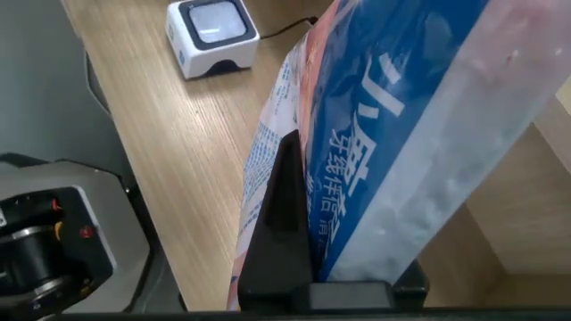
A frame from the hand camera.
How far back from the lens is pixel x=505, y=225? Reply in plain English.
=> Around 40.8 cm.
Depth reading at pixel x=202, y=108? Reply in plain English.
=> The camera is 41.4 cm from pixel x=202, y=108.
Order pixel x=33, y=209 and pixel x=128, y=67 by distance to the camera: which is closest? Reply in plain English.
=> pixel x=128, y=67
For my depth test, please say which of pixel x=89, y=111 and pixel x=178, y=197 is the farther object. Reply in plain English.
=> The farther one is pixel x=89, y=111.
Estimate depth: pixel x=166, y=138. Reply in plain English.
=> The depth is 37.8 cm.
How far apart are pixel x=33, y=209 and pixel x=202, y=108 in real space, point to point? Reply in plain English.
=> 88.8 cm
